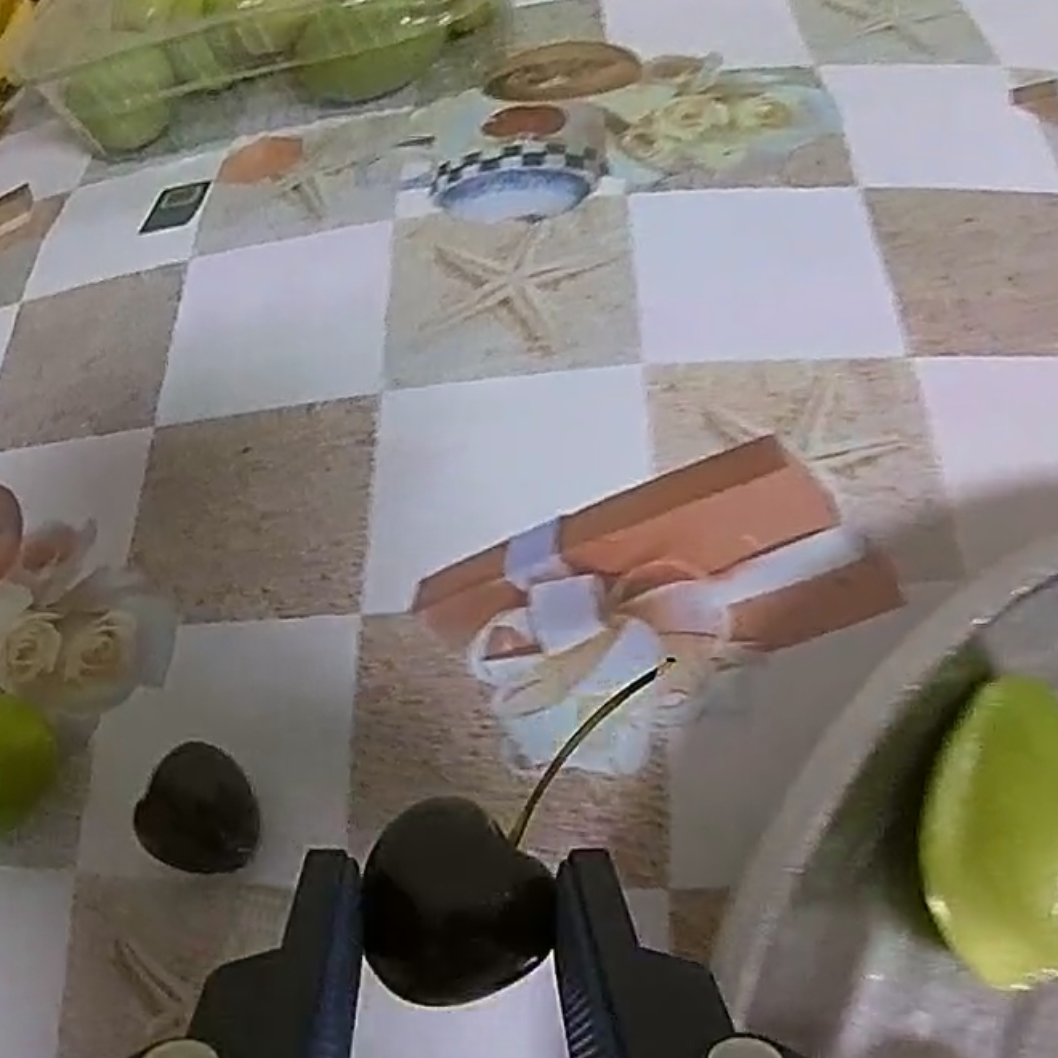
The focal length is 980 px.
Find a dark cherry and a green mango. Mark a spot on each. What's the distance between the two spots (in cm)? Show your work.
Dark cherry: at (456, 922), depth ≈ 11.9 cm
Green mango: at (1029, 834), depth ≈ 13.7 cm
Offset across the image ≈ 9.4 cm
Depth offset = 13.7 - 11.9 = 1.8 cm
Straight-line distance = √(offset across the image² + depth offset²) = √(9.4² + 1.8²) = 9.6 cm
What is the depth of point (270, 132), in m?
0.307
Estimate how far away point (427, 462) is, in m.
0.232
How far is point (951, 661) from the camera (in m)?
0.154
